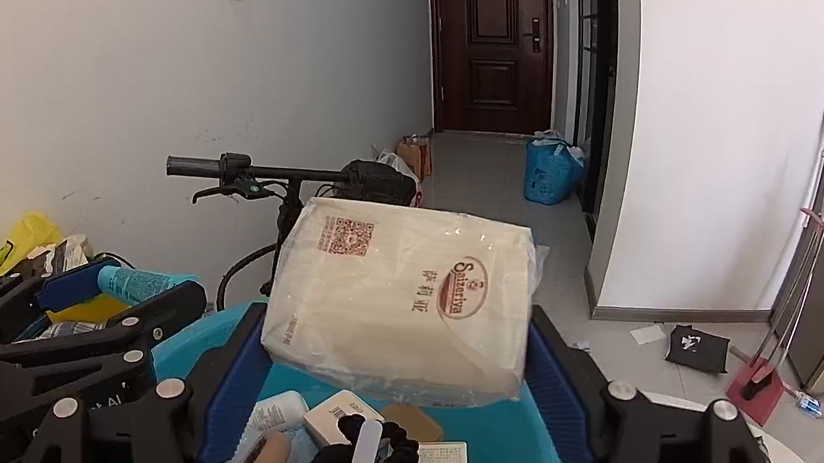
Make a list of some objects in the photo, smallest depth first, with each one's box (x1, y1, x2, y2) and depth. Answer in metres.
white cardboard box: [303, 390, 383, 448]; 0.297 m
black bicycle: [166, 153, 415, 310]; 0.662 m
blue trash bin: [523, 139, 585, 205]; 2.375 m

